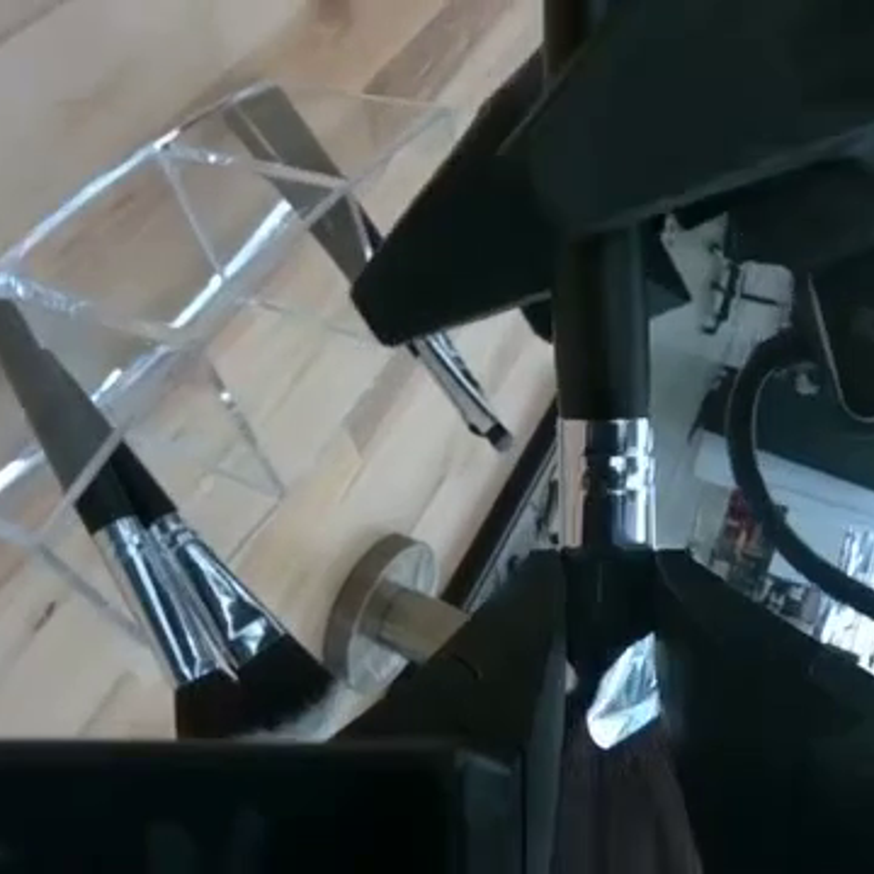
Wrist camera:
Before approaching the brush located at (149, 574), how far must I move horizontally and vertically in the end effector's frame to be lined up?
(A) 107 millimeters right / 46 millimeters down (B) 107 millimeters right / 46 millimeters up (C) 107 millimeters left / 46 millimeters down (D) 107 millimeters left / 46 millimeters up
(C) 107 millimeters left / 46 millimeters down
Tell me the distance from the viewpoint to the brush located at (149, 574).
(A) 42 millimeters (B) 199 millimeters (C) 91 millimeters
(B) 199 millimeters
